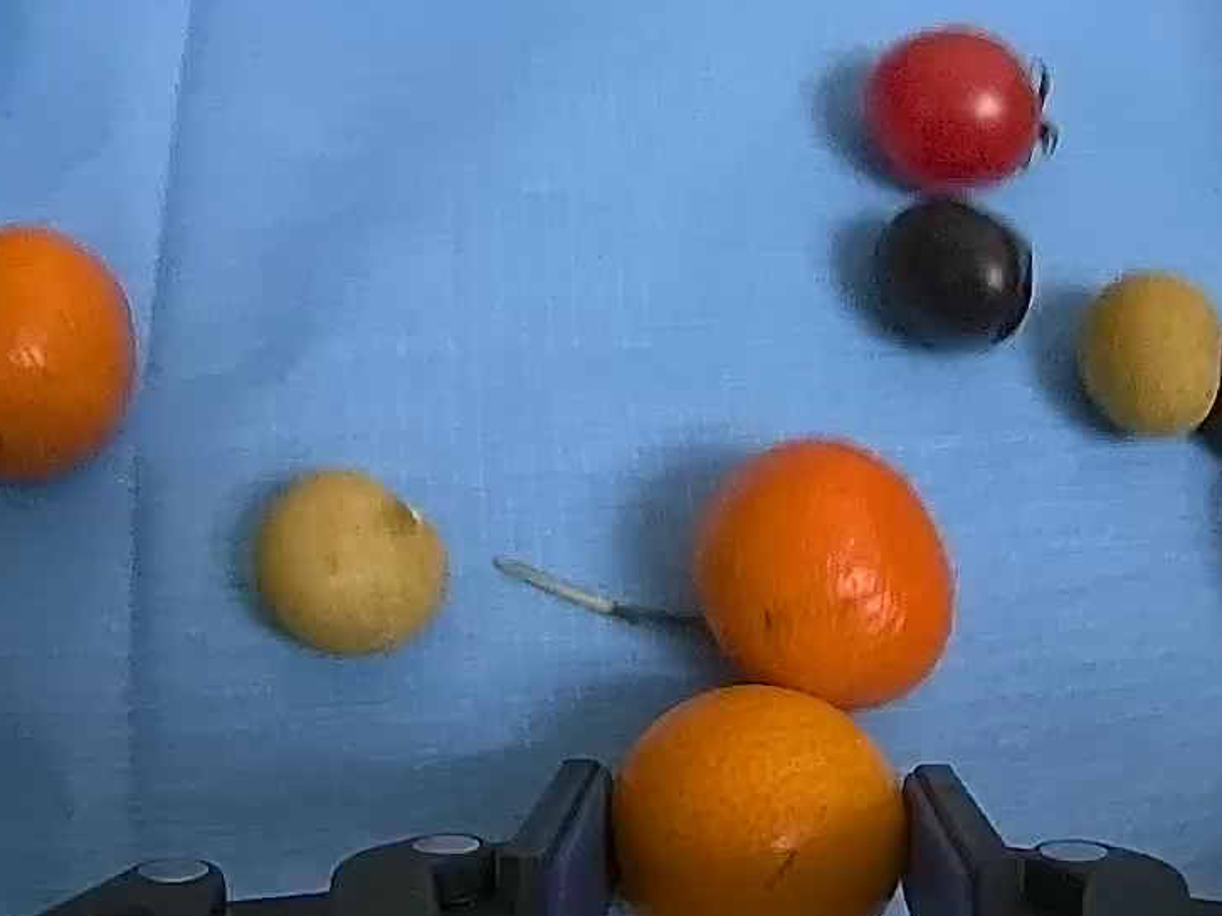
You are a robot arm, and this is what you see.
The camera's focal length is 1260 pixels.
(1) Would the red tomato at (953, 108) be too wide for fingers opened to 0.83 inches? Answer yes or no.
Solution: Yes.
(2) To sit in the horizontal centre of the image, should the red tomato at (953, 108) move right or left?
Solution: Left.
